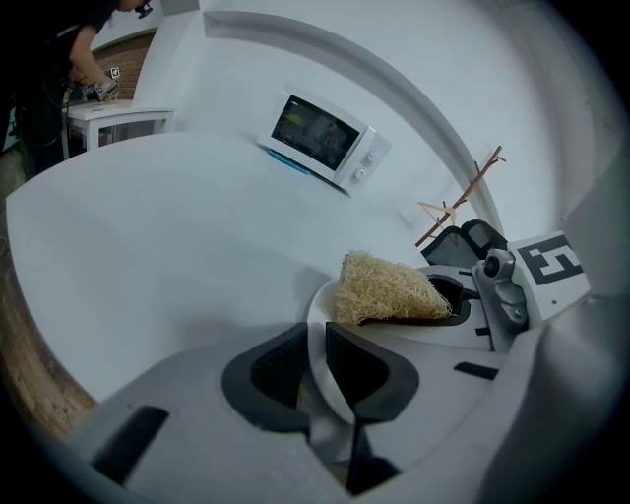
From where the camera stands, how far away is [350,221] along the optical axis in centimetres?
34.7

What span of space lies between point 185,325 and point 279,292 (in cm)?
7.1

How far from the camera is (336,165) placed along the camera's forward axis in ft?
1.589

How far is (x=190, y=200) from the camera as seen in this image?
0.430 ft

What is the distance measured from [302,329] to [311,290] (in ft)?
0.167

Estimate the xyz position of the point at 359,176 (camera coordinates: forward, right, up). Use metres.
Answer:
(0.491, 0.159, 0.271)

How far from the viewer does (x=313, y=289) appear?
145 mm

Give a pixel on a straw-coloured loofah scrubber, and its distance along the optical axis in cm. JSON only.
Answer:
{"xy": [382, 290], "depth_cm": 9.5}

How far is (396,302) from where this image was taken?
0.301 ft

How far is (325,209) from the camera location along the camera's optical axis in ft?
1.037

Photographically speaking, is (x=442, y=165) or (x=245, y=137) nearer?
(x=245, y=137)

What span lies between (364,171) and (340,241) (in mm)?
384

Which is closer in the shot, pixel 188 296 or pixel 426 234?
pixel 188 296

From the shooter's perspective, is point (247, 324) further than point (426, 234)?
No

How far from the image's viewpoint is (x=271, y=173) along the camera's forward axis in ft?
1.029

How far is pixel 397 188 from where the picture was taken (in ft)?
3.090

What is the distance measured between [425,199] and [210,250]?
134.5 centimetres

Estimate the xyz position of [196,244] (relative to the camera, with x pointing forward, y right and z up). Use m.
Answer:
(0.104, -0.099, 0.006)
